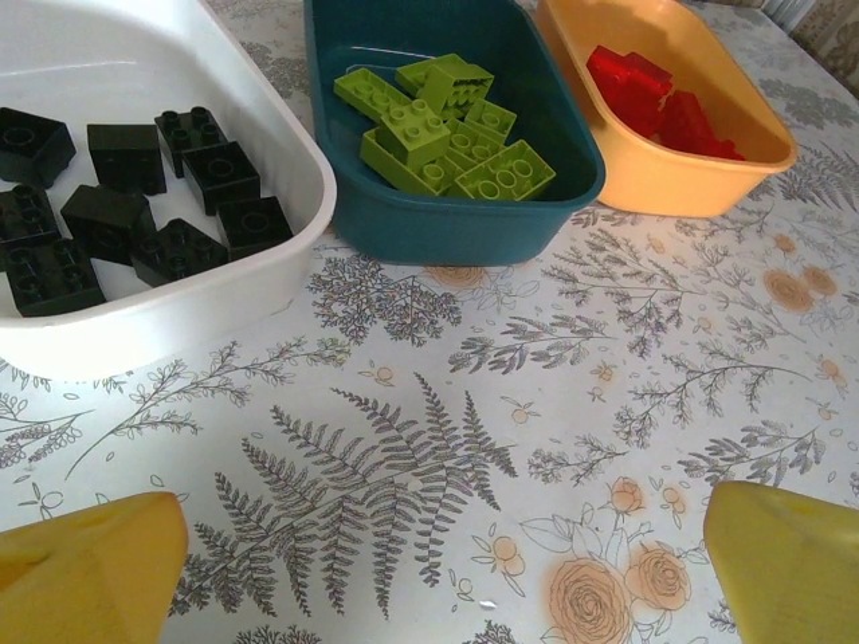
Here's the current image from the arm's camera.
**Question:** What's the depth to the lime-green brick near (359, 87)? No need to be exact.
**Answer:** The lime-green brick near (359, 87) lies at roughly 0.37 metres from the camera.

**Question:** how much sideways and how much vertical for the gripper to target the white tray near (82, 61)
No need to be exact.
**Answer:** For the TCP to aim directly at the white tray, the required in-plane correction is 0.22 metres to the left and 0.08 metres up.

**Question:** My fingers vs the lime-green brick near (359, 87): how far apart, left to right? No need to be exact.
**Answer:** The lateral move that lines the hand up with the lime-green brick near (359, 87) is 0.06 metres to the left.

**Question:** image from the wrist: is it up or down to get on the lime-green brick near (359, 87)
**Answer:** In the wrist camera frame, the gripper points at the lime-green brick near (359, 87) by going up.

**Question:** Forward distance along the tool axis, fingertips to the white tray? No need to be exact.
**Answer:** In the gripper's forward direction, the gap from the tips to the white tray measures 0.29 metres.

